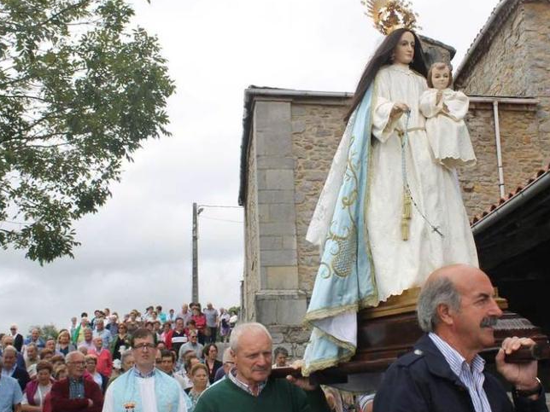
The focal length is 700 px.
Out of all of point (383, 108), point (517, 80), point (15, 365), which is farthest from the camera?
point (517, 80)

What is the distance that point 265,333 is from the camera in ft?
9.63

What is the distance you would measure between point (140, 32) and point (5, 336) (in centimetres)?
525

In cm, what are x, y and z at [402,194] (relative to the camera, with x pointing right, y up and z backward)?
(60, 5, -325)

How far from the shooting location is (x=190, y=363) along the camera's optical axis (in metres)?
7.66

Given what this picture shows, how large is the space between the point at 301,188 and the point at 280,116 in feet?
4.57

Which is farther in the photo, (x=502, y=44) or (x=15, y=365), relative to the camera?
(x=502, y=44)

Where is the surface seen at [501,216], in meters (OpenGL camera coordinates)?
(2.52, -0.11, -7.70)

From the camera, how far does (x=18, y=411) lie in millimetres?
7013

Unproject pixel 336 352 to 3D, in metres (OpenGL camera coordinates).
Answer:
(0.26, -0.63, -2.97)

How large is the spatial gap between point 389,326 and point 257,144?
9.86 metres

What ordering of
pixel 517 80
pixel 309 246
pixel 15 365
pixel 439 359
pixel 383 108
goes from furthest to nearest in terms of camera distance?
pixel 517 80 > pixel 309 246 > pixel 15 365 > pixel 383 108 > pixel 439 359

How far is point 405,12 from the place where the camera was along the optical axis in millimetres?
3707

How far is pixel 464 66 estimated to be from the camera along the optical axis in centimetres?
1735

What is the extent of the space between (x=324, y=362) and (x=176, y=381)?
6.15 feet

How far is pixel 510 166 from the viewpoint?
13.3 m

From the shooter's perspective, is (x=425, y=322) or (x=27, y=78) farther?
(x=27, y=78)

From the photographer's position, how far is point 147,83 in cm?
1012

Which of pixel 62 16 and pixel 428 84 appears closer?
pixel 428 84

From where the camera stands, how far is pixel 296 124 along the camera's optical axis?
509 inches

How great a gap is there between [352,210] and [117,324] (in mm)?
11222

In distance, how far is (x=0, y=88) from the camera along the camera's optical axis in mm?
8572

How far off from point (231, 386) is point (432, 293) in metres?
1.17
